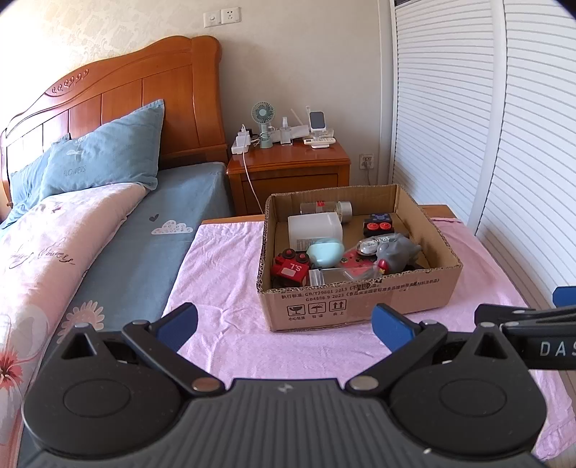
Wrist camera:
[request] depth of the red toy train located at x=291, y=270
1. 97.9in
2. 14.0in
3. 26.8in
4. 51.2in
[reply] 2. 14.0in
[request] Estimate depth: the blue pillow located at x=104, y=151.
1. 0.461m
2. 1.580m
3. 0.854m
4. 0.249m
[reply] 3. 0.854m
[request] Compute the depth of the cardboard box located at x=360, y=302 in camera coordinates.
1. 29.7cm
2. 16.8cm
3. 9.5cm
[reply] 1. 29.7cm
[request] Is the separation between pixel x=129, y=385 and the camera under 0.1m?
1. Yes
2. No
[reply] 1. Yes
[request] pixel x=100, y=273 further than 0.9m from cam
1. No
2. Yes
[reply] 1. No
